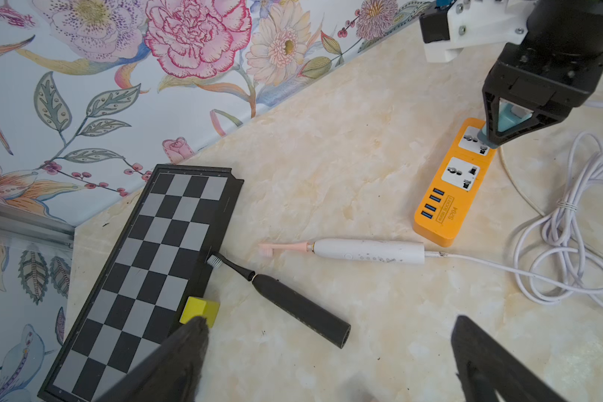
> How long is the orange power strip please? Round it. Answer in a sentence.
A ruler laid along the orange power strip would read about 5 inches.
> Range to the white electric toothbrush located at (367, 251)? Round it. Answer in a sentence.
The camera depth at the white electric toothbrush located at (367, 251) is 12 inches.
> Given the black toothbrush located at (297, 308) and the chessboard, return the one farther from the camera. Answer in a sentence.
Of the black toothbrush located at (297, 308) and the chessboard, the more remote from the camera is the chessboard.
